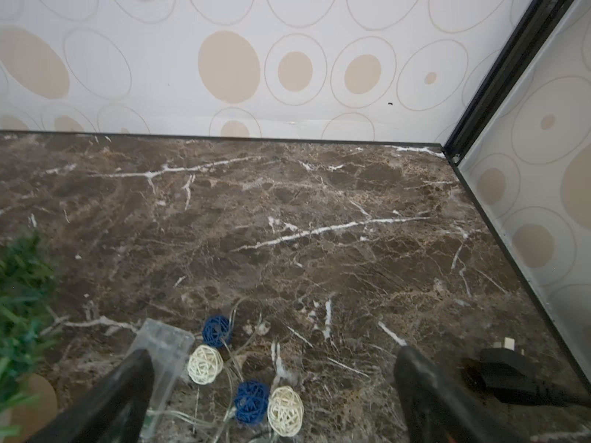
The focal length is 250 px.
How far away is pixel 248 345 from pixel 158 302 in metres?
0.11

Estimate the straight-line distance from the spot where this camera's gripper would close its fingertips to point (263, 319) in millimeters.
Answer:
177

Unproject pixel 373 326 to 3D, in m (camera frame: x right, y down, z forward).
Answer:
(0.080, 0.103, 0.271)

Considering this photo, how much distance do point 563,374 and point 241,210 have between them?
37.5 cm

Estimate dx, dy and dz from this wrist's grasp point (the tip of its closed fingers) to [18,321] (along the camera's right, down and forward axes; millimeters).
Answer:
(-144, 1, 27)

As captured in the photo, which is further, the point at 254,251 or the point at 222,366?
the point at 254,251

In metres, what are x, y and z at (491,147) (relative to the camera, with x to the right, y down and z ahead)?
(0.332, -0.119, 0.457)

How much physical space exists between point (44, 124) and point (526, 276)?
873 mm

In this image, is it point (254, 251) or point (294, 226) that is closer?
point (254, 251)

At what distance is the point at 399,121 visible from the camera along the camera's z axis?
486 mm

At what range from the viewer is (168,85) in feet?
1.38

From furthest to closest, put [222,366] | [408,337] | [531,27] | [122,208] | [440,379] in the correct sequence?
1. [531,27]
2. [122,208]
3. [408,337]
4. [222,366]
5. [440,379]

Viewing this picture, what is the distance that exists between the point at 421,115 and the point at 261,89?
0.30 meters

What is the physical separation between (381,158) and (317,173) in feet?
0.39

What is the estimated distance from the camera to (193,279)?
281 mm

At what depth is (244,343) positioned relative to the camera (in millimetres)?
248

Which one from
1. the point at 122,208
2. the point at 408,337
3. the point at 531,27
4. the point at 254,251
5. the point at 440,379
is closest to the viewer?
the point at 440,379

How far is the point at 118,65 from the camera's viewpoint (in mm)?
392

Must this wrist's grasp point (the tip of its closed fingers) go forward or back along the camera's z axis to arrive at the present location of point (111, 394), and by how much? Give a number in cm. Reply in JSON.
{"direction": "back", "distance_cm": 2.9}

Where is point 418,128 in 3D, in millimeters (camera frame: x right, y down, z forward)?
(232, -165, 497)

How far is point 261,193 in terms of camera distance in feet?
1.22

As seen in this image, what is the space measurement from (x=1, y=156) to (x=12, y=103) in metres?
0.12

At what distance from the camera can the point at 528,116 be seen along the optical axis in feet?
1.29

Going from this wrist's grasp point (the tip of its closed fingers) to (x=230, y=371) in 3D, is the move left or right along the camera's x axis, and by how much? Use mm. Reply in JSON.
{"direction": "left", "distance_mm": 54}

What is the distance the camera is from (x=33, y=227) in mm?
301

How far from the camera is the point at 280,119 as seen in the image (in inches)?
18.68

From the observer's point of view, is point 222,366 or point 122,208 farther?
point 122,208
